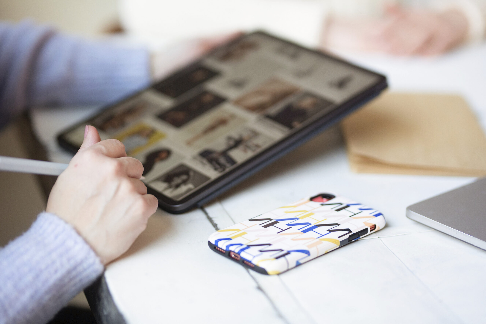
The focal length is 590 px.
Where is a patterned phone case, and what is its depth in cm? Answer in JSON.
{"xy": [296, 232], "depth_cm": 42.6}
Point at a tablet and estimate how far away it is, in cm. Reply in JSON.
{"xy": [230, 116], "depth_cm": 53.3}
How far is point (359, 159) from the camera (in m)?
0.541
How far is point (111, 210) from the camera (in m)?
0.418
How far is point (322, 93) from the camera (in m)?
0.531
